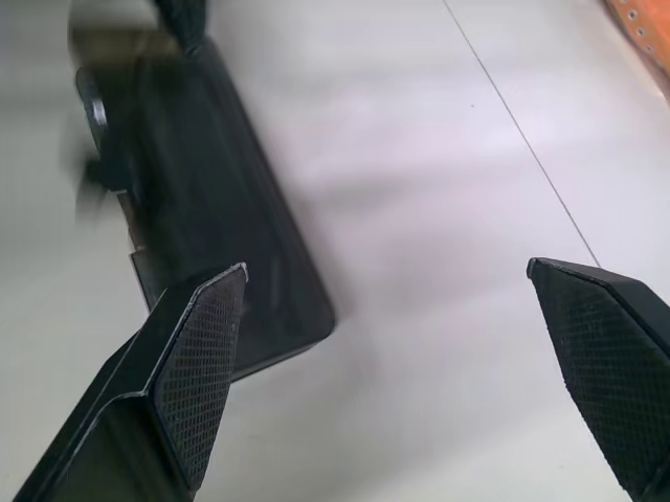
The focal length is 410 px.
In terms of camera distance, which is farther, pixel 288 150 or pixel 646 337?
pixel 288 150

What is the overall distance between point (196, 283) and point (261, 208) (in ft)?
0.484

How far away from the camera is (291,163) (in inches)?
10.07

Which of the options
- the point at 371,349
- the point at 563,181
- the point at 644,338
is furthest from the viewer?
the point at 563,181

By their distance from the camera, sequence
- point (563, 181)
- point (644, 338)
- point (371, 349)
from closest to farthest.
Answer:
point (644, 338)
point (371, 349)
point (563, 181)

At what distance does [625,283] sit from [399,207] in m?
0.192

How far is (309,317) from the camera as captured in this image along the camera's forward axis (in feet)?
0.683

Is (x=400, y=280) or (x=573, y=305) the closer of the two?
(x=573, y=305)

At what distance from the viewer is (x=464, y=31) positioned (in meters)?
0.357

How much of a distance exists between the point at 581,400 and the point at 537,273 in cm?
3.0

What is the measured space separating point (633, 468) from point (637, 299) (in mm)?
27

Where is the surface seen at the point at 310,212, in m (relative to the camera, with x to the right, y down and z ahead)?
(-0.012, -0.022, 0.245)

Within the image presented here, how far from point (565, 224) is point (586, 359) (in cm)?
25.7

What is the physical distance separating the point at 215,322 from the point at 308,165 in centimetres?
19.0

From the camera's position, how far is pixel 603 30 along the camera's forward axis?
395 mm

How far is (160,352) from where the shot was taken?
6.3 cm

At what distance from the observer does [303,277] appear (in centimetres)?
21.7

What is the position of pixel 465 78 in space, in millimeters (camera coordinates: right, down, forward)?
(110, -139, 335)

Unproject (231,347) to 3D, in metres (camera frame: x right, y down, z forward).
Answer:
(-0.021, 0.021, 0.089)

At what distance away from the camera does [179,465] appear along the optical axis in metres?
0.063

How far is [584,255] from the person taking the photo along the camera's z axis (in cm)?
29.2

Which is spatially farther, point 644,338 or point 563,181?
point 563,181

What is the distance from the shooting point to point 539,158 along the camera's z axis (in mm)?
322
